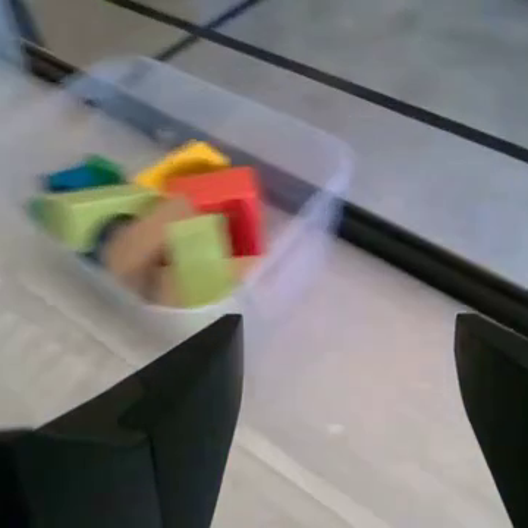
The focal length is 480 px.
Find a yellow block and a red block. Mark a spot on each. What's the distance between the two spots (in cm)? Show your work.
Yellow block: at (195, 159), depth ≈ 34.2 cm
Red block: at (222, 191), depth ≈ 31.5 cm
Gap in the image plane ≈ 3.6 cm
Depth gap = 34.2 - 31.5 = 2.7 cm
Distance = √(gap in the image plane² + depth gap²) = √(3.6² + 2.7²) = 4.5 cm
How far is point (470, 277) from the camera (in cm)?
30.4
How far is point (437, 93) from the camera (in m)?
1.728
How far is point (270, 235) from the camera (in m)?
0.340
